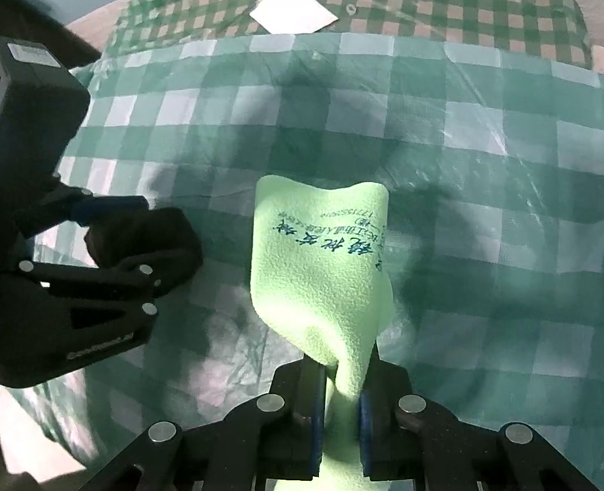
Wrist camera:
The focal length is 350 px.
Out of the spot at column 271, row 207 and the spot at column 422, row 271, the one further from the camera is the spot at column 422, row 271.
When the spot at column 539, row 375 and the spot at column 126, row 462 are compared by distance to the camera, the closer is the spot at column 126, row 462.
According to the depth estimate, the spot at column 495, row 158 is 162 millimetres from the camera.
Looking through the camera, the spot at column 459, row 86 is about 171 millimetres away.
